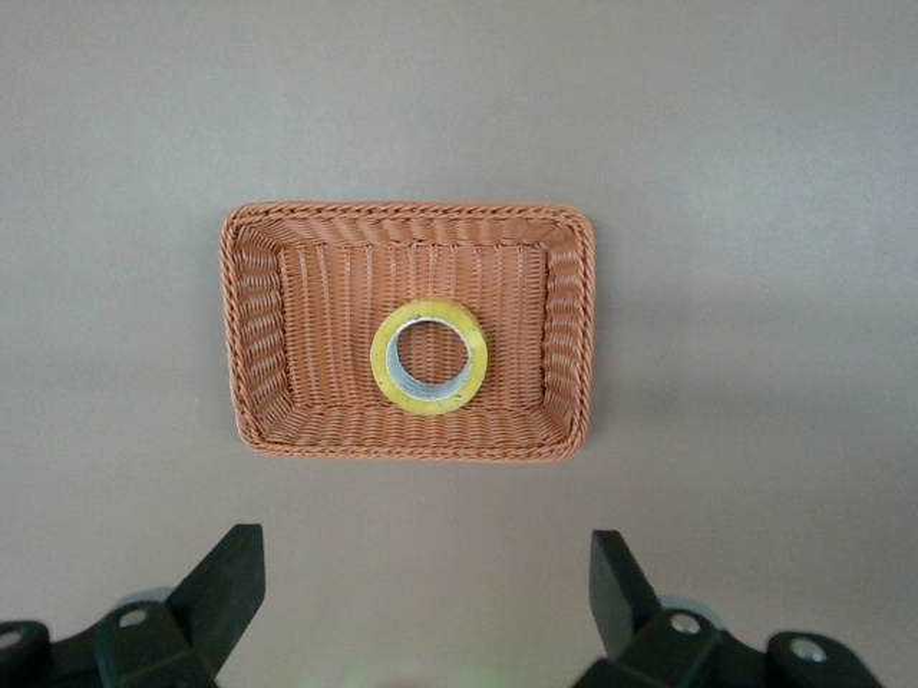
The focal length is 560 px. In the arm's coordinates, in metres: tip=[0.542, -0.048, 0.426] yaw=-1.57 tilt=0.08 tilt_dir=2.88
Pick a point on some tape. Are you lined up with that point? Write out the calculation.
Tape: at (419, 397)
Spot straight below the gripper: (462, 341)
Error right in the picture ≈ -0.042 m
Error up in the picture ≈ -0.048 m
Picture right, in the arm's axes = (cos(yaw), sin(yaw)) = (cos(-1.57), sin(-1.57)) = (0.001, -1.000)
Picture up, in the arm's axes = (-sin(yaw), cos(yaw)) = (1.000, 0.001)
Move = error right × picture right + error up × picture up = -0.042 × (0.001, -1.000) + (-0.048) × (1.000, 0.001) = (-0.048, 0.042) m
Goal = tip + move = (0.542, -0.048) + (-0.048, 0.042) = (0.494, -0.006) m
Distance to move = √((-0.048)² + 0.042²) = 0.064 m
Lined up (within 0.02 m)? 0.064 ≥ 0.02, so no
